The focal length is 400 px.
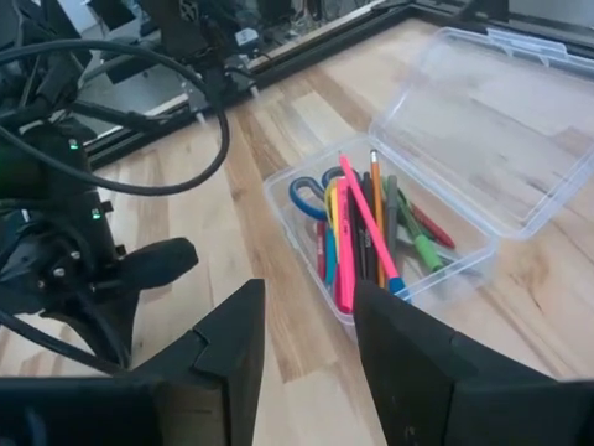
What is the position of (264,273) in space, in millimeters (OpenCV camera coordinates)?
(-32, 48, 383)

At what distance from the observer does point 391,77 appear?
588 millimetres

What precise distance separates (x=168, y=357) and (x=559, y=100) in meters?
0.484

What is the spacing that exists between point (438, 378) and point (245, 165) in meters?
0.499

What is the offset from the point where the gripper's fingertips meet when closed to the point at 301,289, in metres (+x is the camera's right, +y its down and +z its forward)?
(-0.001, 0.038, 0.245)

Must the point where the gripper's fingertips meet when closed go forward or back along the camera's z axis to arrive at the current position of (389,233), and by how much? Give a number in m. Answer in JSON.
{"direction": "forward", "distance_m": 0.225}

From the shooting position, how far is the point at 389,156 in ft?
1.477

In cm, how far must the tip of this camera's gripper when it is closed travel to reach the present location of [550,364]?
21.4

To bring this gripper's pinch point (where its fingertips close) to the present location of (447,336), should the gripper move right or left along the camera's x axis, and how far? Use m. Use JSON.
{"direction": "right", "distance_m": 0.023}

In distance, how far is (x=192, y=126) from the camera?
0.708 meters

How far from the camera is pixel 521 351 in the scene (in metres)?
0.260

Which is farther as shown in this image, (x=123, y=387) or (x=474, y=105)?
(x=474, y=105)

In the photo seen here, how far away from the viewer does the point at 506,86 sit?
1.560ft

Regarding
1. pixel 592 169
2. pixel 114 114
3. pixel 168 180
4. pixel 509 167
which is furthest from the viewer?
pixel 114 114

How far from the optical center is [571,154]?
36.9 cm

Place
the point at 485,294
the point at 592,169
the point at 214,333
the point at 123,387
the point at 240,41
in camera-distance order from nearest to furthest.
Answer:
the point at 123,387
the point at 214,333
the point at 485,294
the point at 592,169
the point at 240,41

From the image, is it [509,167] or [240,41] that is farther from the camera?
[240,41]

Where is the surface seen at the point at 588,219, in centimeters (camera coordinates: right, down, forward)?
(21.8, -0.2, 31.4)

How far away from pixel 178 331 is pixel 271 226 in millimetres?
143

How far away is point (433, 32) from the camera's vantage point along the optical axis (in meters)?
0.653

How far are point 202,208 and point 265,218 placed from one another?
103mm

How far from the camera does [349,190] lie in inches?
14.57

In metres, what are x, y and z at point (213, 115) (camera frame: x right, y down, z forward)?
(-0.150, -0.191, 0.714)

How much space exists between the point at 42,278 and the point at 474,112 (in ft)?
1.474

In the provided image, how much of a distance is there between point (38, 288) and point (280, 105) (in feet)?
1.548

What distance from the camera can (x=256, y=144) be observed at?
1.899 feet

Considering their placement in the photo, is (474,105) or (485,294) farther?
(474,105)
